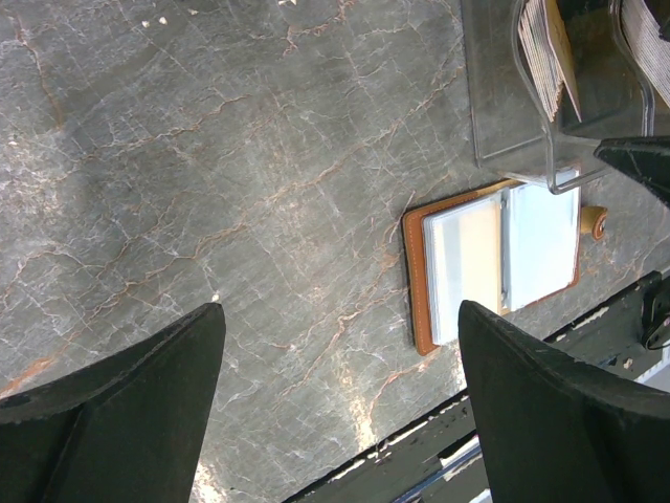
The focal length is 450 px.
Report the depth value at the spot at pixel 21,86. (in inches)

Close to 7.1 in.

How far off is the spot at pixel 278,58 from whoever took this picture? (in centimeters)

Maybe 21.9 cm.

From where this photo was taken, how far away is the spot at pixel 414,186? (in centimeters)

27.5 cm.

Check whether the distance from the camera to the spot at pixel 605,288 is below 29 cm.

No.

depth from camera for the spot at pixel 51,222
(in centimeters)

Somewhere near 19.9 cm.

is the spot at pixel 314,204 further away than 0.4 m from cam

No.

